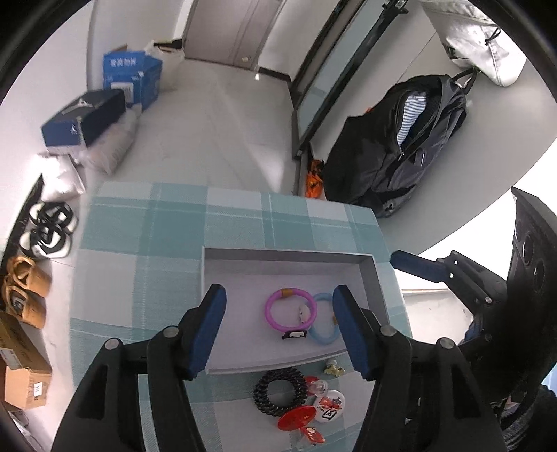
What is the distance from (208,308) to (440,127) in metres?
0.50

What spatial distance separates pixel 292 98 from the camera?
1550mm

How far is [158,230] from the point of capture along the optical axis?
0.21 m

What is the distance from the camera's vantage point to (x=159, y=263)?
7.57 inches

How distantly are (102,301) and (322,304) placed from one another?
239mm

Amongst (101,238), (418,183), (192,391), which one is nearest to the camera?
(192,391)

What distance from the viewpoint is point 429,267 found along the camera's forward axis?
0.491ft

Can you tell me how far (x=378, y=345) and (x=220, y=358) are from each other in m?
0.15

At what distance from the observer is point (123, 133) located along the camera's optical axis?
24.55 inches

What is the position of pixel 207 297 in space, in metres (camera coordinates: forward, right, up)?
(0.099, -0.035, -0.030)

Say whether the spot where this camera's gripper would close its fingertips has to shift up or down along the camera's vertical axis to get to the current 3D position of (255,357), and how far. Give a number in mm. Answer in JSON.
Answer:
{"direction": "down", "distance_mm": 82}

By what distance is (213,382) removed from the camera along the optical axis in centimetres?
15.8

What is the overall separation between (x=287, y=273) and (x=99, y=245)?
0.21m

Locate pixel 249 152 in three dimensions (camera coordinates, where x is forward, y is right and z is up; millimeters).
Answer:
(989, -140, 414)

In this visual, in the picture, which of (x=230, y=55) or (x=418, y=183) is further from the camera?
(x=230, y=55)

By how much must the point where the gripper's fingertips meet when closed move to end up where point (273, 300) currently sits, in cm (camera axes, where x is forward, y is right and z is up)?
(8.1, -0.5, -2.9)

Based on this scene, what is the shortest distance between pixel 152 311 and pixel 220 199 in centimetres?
15.4

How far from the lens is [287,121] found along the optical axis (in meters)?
1.30

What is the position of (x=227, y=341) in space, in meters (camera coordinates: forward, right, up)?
(0.181, -0.048, -0.099)

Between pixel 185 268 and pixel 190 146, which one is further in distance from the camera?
pixel 190 146

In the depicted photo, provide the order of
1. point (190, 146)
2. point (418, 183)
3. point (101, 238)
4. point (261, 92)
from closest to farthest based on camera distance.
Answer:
1. point (101, 238)
2. point (418, 183)
3. point (190, 146)
4. point (261, 92)

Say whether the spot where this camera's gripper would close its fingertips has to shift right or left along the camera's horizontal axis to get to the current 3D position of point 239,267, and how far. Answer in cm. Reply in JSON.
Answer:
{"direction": "left", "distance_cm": 3.7}

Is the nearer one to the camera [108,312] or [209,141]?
[108,312]

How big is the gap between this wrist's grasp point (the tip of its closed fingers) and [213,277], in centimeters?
9.8

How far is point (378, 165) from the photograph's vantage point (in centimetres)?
41.9

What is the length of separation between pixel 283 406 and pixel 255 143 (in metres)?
1.10

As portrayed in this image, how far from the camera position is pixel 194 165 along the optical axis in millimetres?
822
